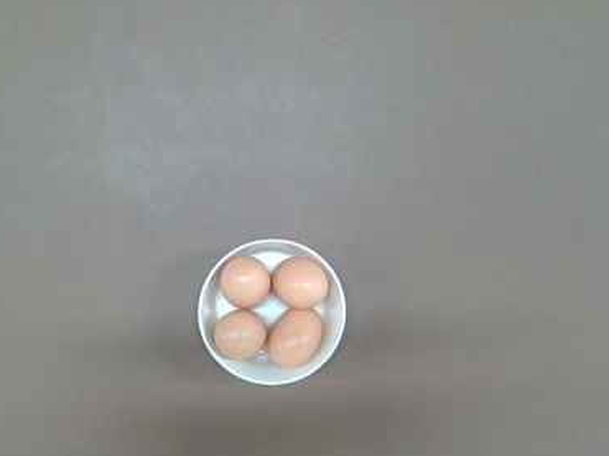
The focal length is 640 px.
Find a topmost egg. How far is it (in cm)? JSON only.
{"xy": [244, 277], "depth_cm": 50.8}
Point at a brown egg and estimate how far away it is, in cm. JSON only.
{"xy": [295, 338], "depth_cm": 51.6}
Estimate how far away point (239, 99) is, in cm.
53.7
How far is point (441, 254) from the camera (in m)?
0.559
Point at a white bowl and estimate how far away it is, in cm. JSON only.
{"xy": [262, 371], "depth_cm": 53.4}
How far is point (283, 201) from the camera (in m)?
0.550
